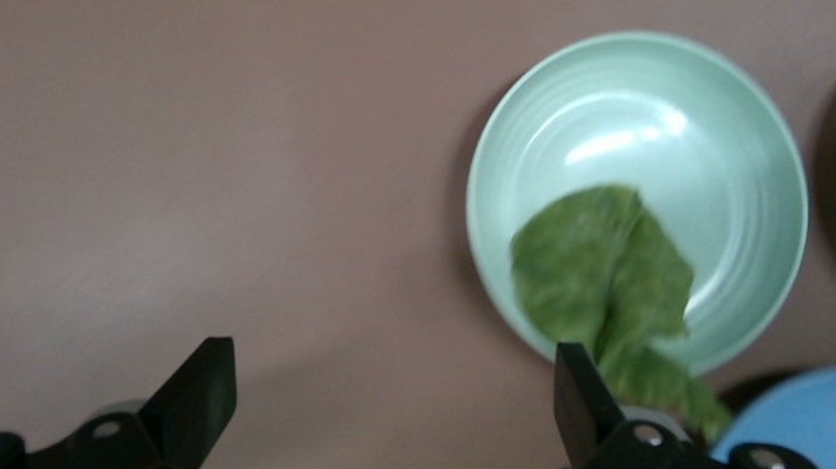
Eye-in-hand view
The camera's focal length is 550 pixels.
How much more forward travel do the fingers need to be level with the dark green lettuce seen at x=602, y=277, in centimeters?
16cm.

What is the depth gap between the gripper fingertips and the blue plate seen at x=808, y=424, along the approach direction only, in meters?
0.15m.

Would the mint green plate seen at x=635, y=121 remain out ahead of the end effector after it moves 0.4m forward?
No.

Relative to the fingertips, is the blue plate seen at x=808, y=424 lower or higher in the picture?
Lower.

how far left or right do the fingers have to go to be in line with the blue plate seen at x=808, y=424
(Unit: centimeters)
Right: 24cm.

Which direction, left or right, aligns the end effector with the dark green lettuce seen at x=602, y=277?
Right.

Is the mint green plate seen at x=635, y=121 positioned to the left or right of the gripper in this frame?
Right.

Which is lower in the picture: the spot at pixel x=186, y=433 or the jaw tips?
The spot at pixel x=186, y=433.

